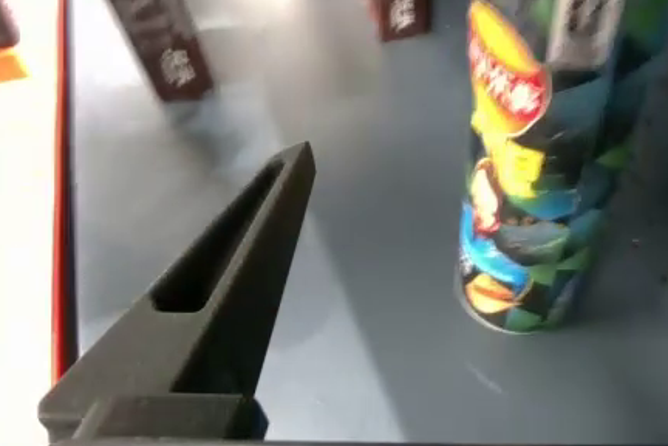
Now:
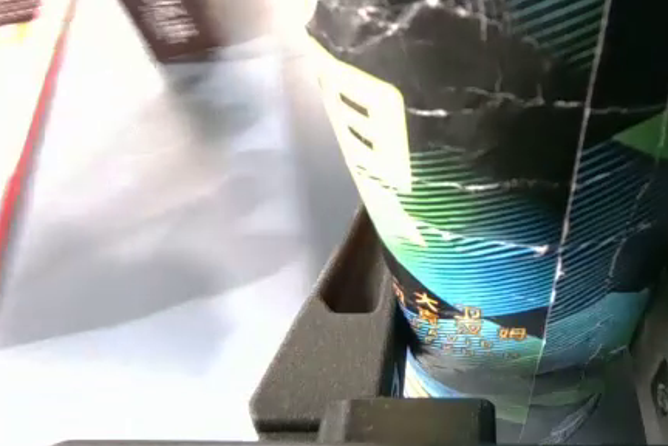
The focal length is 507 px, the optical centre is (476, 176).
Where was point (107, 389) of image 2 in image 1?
hidden
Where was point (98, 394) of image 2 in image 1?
hidden
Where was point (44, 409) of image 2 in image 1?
hidden
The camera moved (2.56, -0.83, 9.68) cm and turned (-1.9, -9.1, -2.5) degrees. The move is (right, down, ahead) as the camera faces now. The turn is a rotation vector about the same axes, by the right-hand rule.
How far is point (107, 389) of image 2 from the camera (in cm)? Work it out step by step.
Same point in image 1: hidden, so can't triangulate
Depth ≈ 19.7 cm
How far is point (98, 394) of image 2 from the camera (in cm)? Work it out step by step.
Same point in image 1: hidden, so can't triangulate
Depth ≈ 19.6 cm
